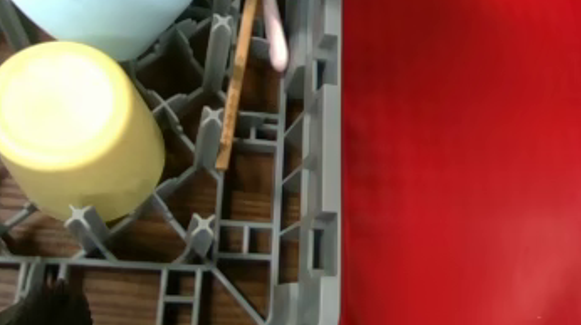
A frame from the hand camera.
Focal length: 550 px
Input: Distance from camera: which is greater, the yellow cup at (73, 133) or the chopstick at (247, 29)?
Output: The chopstick.
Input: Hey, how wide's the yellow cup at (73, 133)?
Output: 5.9 centimeters.
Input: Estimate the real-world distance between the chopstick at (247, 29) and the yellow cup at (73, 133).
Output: 14.9 centimeters.
